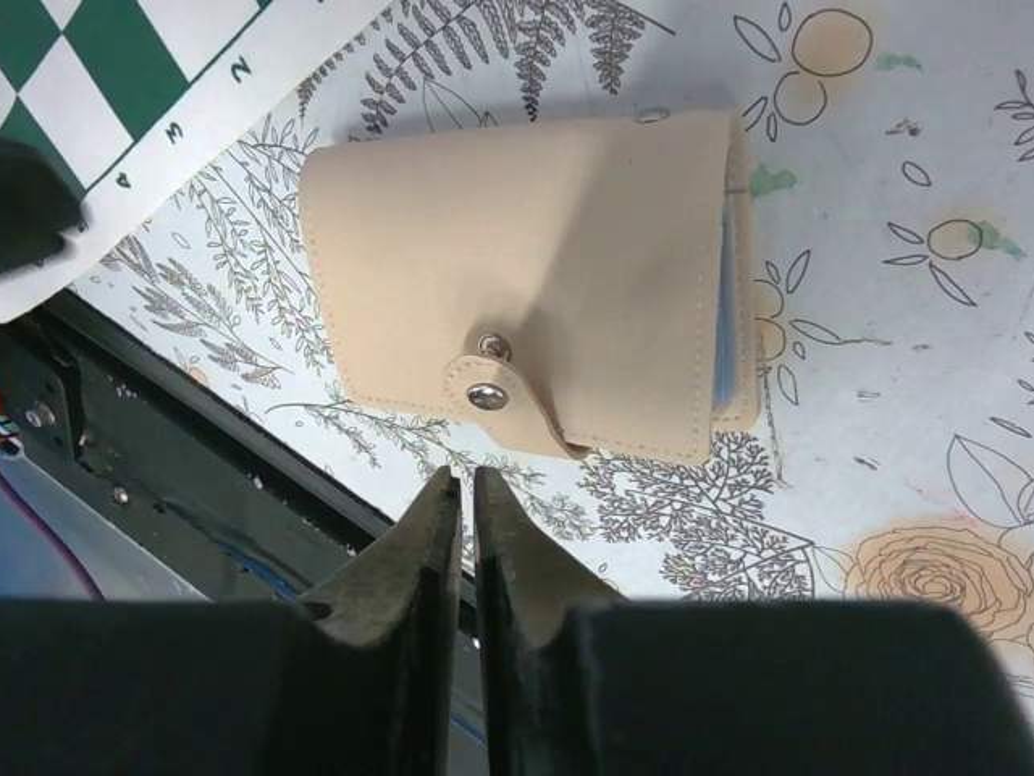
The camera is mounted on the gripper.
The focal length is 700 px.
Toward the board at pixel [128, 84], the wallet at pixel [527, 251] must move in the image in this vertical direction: up.
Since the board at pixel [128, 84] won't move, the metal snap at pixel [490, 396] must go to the left in the image to meet it.
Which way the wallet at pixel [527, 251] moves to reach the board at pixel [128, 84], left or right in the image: left.
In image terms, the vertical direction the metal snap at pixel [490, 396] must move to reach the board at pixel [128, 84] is up.
